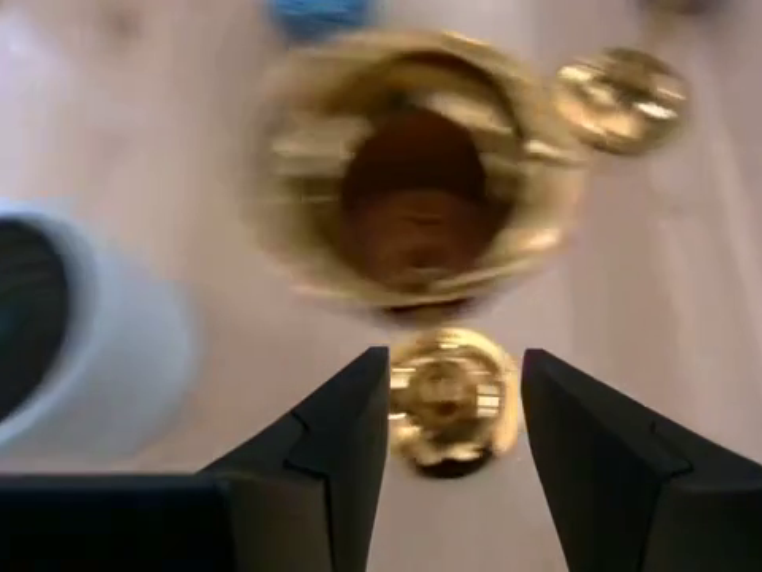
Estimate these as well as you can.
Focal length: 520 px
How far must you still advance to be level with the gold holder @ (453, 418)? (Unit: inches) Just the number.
3.6
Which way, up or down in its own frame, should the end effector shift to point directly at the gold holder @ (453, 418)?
down
